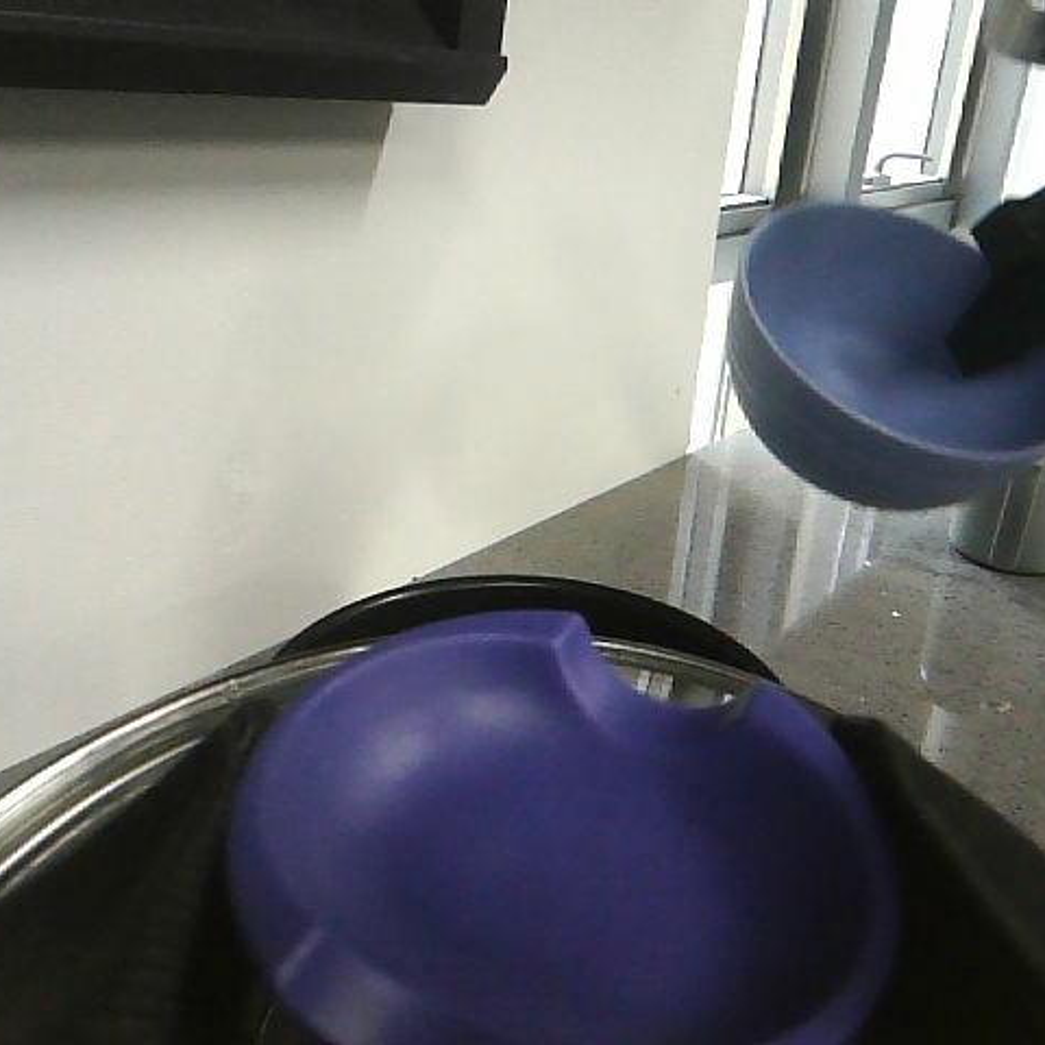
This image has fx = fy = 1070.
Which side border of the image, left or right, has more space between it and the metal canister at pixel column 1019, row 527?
left
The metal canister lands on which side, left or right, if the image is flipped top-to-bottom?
right
